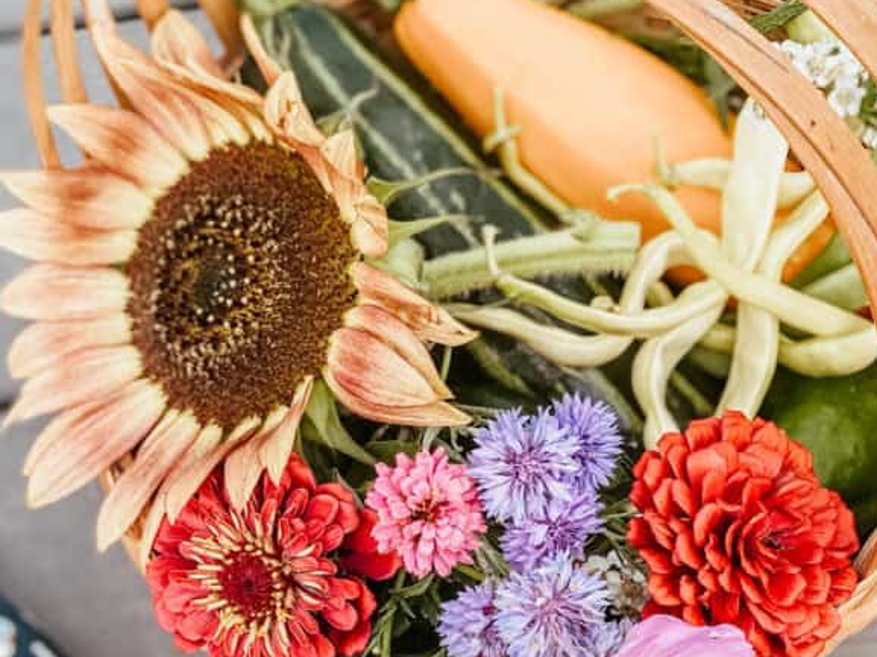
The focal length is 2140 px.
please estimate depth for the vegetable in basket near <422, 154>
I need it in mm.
Roughly 722 millimeters.
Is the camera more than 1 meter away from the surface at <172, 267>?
No
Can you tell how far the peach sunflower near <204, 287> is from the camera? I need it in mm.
The depth is 669 millimeters.
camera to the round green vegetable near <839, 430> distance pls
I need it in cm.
Close to 66.1 centimeters.
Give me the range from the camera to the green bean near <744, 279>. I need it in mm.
Approximately 663 millimeters.
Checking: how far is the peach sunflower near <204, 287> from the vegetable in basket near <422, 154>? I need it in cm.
Around 9.8 centimeters, point to point.
